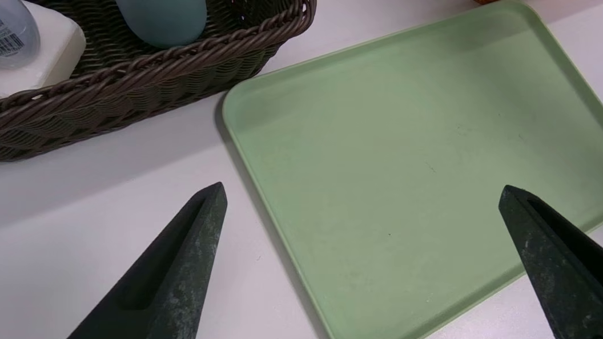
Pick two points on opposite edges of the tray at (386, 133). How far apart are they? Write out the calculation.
True span ≈ 27.2 cm
Edge pixels: (381, 39), (504, 285)
Span in the image = √((504 - 381)² + (285 - 39)²) = 275 px
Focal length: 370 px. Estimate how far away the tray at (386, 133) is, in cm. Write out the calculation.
Depth = focal length × true span / span in the image = 370 × 27.2 / 275 = 36.6 cm
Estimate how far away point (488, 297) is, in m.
0.318
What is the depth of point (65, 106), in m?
0.214
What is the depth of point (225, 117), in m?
0.320
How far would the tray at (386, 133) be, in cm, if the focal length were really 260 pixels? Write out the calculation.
Depth = focal length × true span / span in the image = 260 × 27.2 / 275 = 25.7 cm
